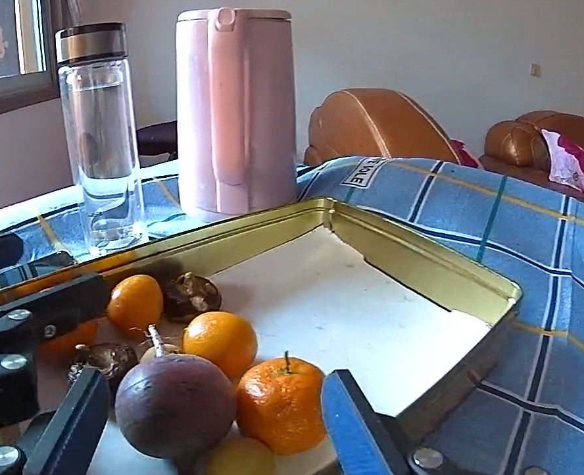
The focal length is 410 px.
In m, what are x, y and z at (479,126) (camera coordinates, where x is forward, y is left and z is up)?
(2.463, -1.295, 0.754)

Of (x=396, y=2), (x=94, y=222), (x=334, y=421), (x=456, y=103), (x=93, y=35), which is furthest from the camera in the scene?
(x=456, y=103)

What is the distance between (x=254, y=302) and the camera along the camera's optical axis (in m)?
0.282

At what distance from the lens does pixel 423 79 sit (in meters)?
2.345

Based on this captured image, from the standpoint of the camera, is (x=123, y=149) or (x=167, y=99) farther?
(x=167, y=99)

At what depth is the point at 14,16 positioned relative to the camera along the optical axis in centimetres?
150.6

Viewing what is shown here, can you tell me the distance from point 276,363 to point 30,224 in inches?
12.96

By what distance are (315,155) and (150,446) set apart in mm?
1932

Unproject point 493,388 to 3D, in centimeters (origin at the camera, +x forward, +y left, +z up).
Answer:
(21.9, -13.1, -8.9)

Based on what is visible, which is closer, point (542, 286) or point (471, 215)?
point (542, 286)

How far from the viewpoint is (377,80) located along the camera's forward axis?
235.3 cm

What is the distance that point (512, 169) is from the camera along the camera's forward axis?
2131 mm

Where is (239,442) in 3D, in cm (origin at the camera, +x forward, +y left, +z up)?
(14.8, 1.9, -8.2)

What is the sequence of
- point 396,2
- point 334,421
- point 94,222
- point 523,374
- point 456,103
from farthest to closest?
point 456,103
point 396,2
point 94,222
point 523,374
point 334,421

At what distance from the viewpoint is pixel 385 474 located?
0.244 ft

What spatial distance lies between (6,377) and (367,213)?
0.284m

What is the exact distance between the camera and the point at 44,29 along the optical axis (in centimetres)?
163.2

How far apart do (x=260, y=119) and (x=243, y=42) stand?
0.093m

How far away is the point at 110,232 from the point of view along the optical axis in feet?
1.137

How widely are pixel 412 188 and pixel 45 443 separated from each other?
40.9 cm

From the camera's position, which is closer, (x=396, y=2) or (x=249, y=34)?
(x=249, y=34)

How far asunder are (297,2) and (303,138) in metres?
0.850

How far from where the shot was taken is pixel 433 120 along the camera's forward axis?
4.354 feet
